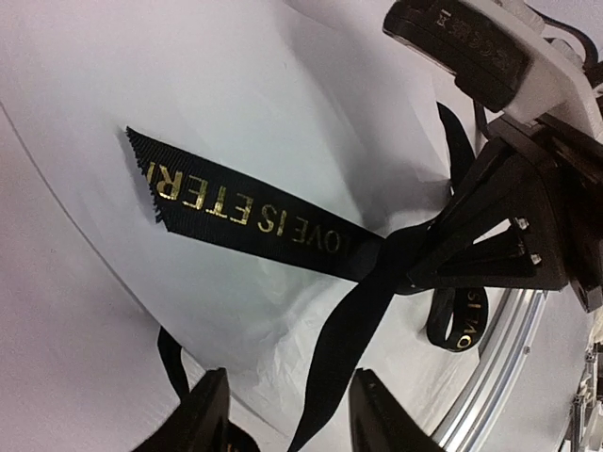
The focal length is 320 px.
Input: depth from camera for the surface at (414, 259)
Output: ~15.4 cm
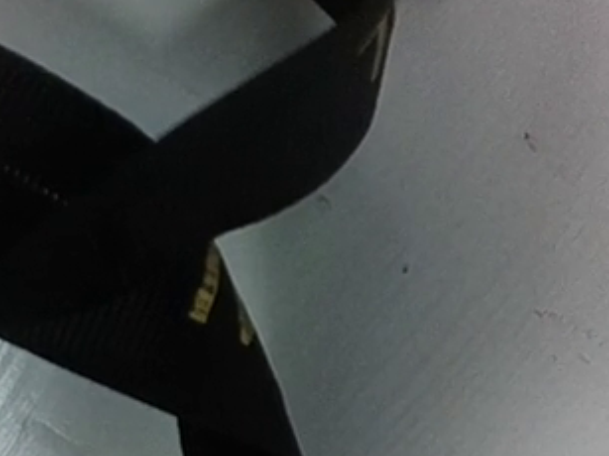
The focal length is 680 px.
Input: depth from camera for the surface at (96, 443)
Output: ~8.8 cm
